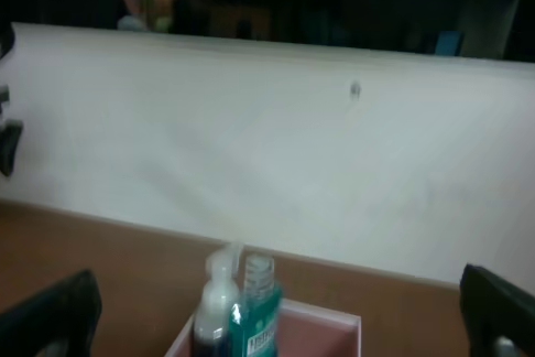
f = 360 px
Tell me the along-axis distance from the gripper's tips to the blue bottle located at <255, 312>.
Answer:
205 mm along the approach axis.
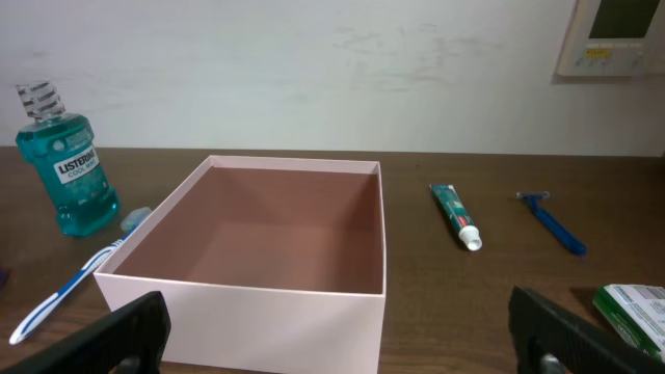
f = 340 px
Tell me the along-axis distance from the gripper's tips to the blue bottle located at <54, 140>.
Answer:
272 mm along the approach axis.
